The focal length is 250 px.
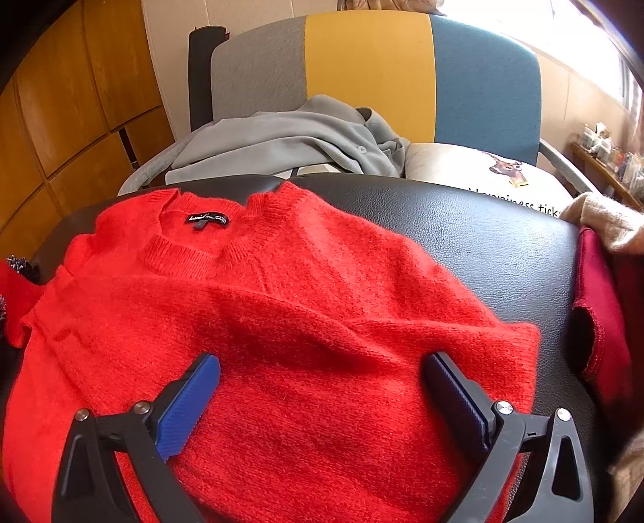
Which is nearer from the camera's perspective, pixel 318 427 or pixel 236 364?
pixel 318 427

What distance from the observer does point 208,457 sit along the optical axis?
3.17 inches

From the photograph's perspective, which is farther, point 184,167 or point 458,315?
point 184,167

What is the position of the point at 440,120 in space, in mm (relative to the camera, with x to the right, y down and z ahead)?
(339, -456, 536)

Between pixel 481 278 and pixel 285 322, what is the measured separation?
0.454 feet

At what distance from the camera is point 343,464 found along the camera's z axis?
3.13 inches

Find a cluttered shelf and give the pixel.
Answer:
[608,157]

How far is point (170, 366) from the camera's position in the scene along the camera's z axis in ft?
0.374

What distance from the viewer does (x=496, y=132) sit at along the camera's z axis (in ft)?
1.614

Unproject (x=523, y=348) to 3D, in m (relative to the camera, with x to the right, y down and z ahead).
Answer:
(0.110, 0.037, 0.098)

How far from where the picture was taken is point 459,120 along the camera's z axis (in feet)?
1.694

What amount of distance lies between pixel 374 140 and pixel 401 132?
0.130 m

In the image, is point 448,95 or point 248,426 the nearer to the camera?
point 248,426

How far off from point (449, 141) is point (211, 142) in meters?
0.667

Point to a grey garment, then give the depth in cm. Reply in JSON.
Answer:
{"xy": [290, 141], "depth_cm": 48.1}

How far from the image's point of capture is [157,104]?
81.9cm

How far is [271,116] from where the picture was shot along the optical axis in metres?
0.538

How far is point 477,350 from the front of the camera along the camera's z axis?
0.102m

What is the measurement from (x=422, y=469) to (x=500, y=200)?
270 millimetres
